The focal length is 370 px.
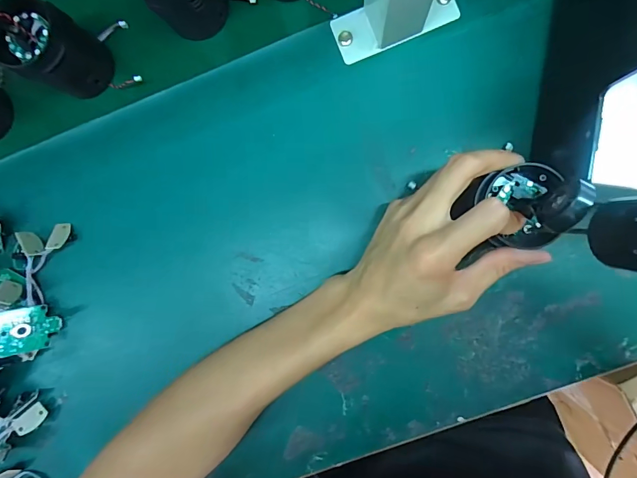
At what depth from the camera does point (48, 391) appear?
0.34 meters

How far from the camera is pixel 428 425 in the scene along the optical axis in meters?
0.31

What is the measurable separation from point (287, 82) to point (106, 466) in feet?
1.13

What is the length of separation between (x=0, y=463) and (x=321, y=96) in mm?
423

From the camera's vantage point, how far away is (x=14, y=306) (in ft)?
1.04

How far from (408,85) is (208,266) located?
0.28 metres

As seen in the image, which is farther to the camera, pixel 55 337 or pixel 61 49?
pixel 55 337

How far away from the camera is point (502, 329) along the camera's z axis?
0.30 meters

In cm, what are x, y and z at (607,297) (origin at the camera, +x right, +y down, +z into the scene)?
(22.7, 4.5, 29.0)

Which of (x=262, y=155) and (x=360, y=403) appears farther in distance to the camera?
(x=262, y=155)

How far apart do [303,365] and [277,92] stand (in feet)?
0.82

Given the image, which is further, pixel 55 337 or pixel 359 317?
pixel 55 337

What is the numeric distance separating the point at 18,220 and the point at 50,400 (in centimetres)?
16.1

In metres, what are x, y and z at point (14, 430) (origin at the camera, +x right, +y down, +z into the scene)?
(-0.252, 0.159, 0.319)

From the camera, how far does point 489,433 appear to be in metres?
0.39

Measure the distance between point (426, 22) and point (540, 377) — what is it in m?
0.30

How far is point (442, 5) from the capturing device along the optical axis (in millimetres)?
294

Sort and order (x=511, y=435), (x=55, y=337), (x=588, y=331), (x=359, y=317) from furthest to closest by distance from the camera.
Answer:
(x=511, y=435) → (x=55, y=337) → (x=588, y=331) → (x=359, y=317)

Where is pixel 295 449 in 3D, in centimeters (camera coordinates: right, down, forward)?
(-1.8, 17.5, 31.7)

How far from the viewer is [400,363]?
309 millimetres

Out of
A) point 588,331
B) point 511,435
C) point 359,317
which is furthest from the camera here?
point 511,435

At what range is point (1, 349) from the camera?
1.013 ft

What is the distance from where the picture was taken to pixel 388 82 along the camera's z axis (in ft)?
1.18
